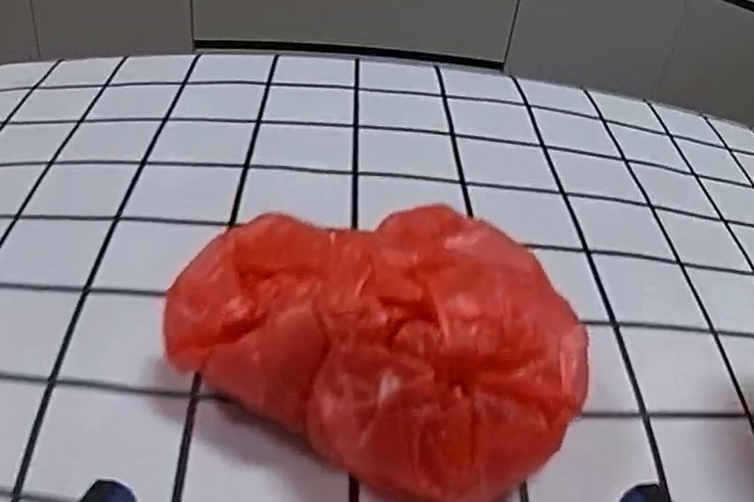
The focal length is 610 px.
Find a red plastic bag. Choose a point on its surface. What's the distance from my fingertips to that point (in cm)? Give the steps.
Where the fingertips would meet: pixel (369, 478), depth ≈ 13.1 cm
Red plastic bag: pixel (424, 351), depth ≈ 13.3 cm
Forward = object depth − fingertip depth = 13.3 − 13.1 = 0.2 cm
Right of the fingertips ≈ 1.2 cm
Down from the fingertips ≈ -2.8 cm
Distance = √(forward² + right² + down²) = √(0.2² + 1.2² + (-2.8)²) = 3.1 cm
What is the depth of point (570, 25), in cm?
129.8
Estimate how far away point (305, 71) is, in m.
0.314
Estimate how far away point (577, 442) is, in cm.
17.0
